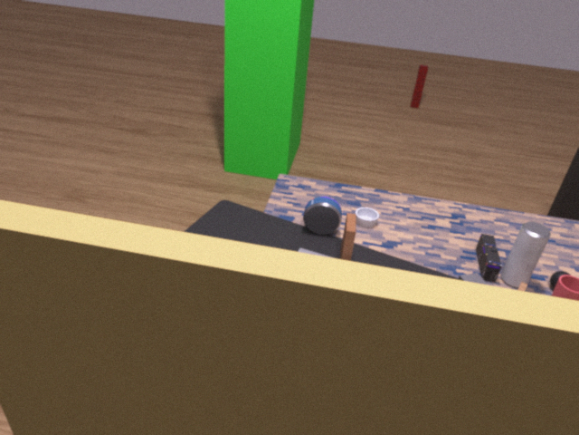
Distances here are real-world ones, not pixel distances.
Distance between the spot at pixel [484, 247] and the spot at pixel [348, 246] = 12.0 inches
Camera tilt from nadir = 56 degrees
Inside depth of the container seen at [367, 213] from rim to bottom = 0.8 inches
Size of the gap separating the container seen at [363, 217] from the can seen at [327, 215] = 2.1 inches
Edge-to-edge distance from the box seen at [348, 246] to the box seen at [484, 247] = 10.9 inches
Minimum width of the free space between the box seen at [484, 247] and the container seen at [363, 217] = 8.9 inches
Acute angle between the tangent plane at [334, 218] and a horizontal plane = 89 degrees
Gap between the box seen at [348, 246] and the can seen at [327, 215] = 1.9 inches
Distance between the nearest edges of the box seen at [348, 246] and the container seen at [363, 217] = 4.3 inches
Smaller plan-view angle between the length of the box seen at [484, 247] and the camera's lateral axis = 78 degrees
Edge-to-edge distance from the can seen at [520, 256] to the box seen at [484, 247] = 0.5 inches
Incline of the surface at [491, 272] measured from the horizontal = 90 degrees
